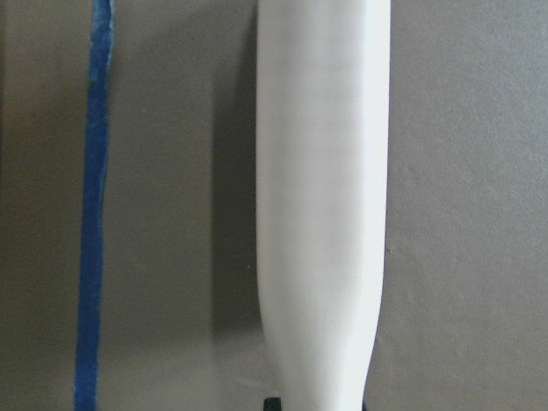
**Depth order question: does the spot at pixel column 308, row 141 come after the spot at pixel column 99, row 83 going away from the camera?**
no

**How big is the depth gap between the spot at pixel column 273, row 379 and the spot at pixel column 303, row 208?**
85 millimetres

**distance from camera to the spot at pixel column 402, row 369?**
185 millimetres

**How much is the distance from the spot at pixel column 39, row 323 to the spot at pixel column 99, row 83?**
108 millimetres

